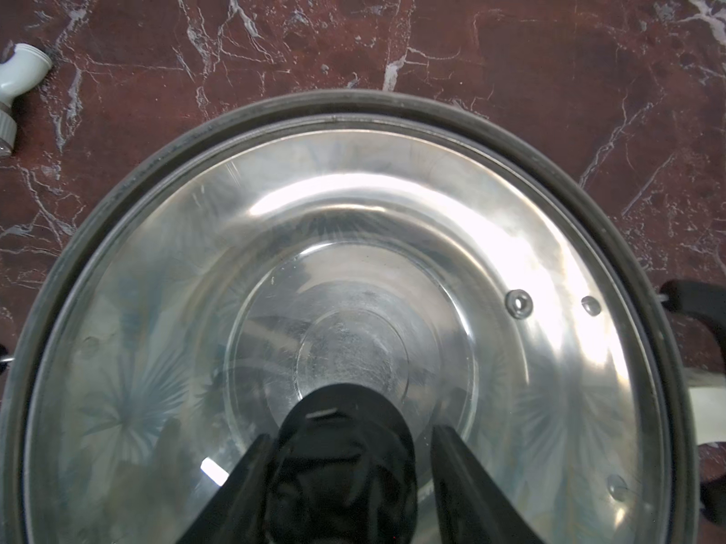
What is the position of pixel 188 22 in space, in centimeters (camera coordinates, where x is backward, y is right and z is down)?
(-25.4, -14.9, -19.9)

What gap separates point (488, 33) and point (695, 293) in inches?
9.49

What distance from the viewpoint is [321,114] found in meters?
0.13

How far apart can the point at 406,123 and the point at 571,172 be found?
19.7cm

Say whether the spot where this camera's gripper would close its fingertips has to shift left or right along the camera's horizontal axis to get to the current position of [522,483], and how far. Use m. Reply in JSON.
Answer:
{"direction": "right", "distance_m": 0.068}

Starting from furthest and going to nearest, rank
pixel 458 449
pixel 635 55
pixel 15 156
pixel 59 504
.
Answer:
pixel 635 55 > pixel 15 156 > pixel 59 504 > pixel 458 449

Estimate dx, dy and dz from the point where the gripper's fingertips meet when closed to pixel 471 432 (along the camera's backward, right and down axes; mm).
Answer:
(-45, 51, 19)

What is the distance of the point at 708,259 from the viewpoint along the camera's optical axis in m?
0.25

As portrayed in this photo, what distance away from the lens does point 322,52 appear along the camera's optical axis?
10.04 inches

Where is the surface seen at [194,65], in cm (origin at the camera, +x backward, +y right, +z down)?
(-25.1, -14.2, -16.2)

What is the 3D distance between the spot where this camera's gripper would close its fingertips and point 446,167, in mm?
106

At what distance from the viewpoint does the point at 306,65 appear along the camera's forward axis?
0.25 metres

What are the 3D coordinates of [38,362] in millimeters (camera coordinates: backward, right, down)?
(-116, -126, 33)

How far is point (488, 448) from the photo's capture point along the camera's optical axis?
0.14m

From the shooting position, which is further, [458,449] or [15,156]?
[15,156]

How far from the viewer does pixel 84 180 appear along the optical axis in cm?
24.0

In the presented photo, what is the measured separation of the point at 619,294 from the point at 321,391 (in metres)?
0.12

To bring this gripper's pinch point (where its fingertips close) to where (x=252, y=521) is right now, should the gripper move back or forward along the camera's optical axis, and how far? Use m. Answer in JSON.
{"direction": "back", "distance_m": 0.023}

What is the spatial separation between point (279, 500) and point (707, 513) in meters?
0.17

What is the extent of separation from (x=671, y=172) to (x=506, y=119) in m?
0.14

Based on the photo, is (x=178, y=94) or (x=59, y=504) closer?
(x=59, y=504)

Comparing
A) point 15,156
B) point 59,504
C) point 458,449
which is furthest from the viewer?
point 15,156

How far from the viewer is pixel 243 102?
0.25 m

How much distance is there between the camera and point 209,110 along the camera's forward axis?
248 millimetres

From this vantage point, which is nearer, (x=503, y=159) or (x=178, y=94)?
(x=503, y=159)

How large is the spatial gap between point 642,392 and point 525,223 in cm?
7.7

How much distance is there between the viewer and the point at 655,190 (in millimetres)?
252
